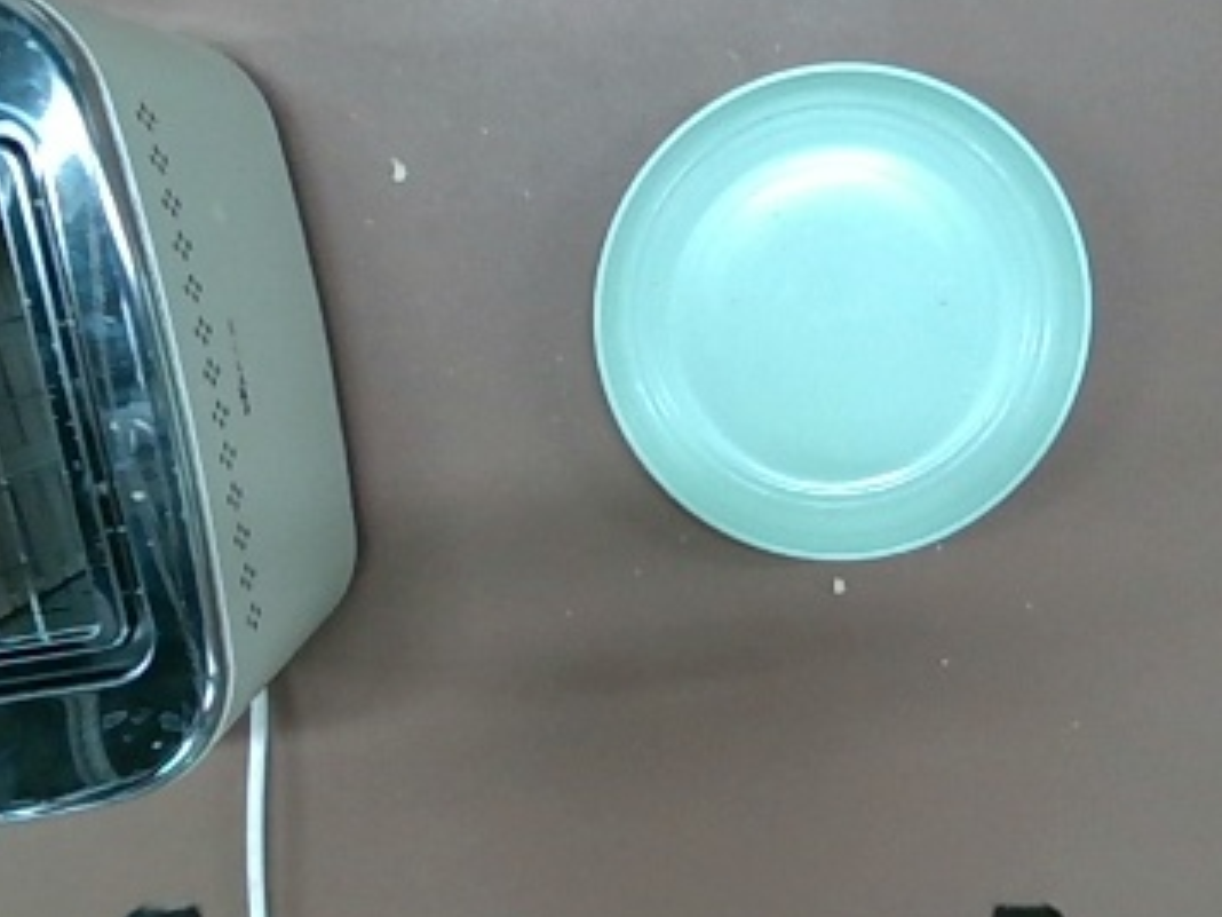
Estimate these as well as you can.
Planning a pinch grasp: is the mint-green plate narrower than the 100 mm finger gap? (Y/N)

N

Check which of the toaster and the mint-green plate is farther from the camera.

The mint-green plate

